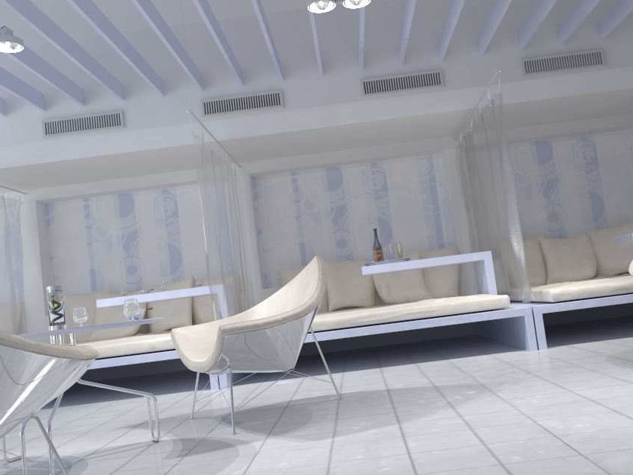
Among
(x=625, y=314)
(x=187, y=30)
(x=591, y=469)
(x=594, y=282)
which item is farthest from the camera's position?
(x=625, y=314)

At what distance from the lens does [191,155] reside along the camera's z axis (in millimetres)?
6212

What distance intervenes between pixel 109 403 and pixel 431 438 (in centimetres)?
297

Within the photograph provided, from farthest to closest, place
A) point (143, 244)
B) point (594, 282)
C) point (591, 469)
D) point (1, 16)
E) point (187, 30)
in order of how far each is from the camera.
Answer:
point (143, 244)
point (187, 30)
point (1, 16)
point (594, 282)
point (591, 469)

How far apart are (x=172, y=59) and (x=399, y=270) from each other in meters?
2.71

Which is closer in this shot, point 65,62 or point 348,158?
point 65,62

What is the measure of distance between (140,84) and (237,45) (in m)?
0.92

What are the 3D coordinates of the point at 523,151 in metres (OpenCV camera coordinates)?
(2.16, -0.90, 6.80)

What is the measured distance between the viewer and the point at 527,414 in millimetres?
2469

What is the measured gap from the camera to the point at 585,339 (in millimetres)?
4729

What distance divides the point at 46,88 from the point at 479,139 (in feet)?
12.4

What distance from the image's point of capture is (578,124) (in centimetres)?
659

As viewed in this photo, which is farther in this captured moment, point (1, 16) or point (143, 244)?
point (143, 244)

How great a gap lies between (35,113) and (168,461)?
437 cm

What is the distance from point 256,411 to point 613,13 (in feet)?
14.2

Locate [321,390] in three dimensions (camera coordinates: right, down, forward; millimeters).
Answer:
(29, 895, 3857)

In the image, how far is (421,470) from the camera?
190 cm

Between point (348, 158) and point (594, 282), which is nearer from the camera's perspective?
point (594, 282)

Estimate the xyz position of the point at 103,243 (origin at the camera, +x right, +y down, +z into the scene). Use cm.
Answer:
(-222, 7, 698)

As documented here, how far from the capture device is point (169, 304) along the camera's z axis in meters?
6.54

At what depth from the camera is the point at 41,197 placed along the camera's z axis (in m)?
6.86

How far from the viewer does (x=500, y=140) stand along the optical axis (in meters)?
4.64

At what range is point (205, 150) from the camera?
5236 millimetres
